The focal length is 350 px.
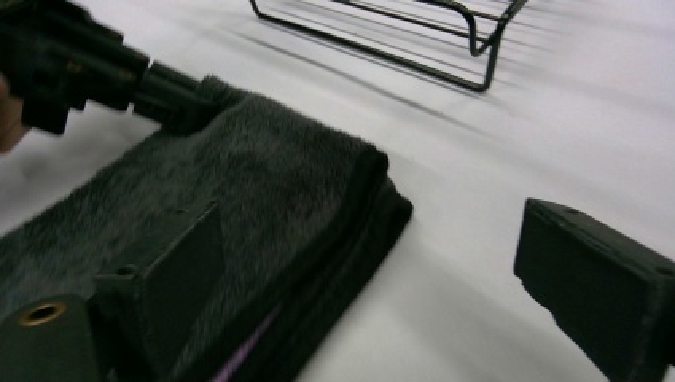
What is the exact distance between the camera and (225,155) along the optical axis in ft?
0.56

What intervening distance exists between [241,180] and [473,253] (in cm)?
10.8

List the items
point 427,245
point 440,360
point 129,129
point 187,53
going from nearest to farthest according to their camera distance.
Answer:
point 440,360 < point 427,245 < point 129,129 < point 187,53

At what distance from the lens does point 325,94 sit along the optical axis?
0.22 m

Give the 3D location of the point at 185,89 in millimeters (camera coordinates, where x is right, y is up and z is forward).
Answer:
(-85, 57, 193)

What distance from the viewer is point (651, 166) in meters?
0.15

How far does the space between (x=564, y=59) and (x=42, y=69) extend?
0.27 meters

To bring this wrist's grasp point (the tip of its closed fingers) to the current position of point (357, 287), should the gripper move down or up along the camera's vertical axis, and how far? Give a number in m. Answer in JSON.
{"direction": "down", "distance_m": 0.033}

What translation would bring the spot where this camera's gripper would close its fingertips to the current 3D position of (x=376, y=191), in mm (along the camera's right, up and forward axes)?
(8, 6, 33)

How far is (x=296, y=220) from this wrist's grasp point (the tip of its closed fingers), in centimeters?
4.2

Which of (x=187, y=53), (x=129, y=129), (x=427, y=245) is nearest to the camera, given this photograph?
(x=427, y=245)

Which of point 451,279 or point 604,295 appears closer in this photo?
point 604,295

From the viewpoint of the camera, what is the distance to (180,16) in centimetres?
31.1

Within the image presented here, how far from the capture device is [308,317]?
132 millimetres

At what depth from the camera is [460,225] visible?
0.15 meters

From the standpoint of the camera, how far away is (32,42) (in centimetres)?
15.5

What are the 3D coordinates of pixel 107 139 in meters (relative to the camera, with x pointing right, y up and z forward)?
(-0.155, 0.035, 0.232)

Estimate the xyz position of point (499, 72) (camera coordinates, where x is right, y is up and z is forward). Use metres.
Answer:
(0.094, 0.068, 0.199)

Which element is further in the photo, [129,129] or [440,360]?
[129,129]

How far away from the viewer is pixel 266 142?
0.568 ft

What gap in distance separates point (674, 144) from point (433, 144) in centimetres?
10.4

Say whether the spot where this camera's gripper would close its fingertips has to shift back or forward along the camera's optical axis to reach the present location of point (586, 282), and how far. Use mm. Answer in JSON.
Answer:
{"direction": "back", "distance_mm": 42}

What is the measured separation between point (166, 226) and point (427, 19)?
22.9cm

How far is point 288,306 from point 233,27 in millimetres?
243

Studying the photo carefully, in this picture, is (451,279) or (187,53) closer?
(451,279)

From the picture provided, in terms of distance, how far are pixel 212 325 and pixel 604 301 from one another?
0.386 ft

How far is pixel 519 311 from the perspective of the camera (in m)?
0.13
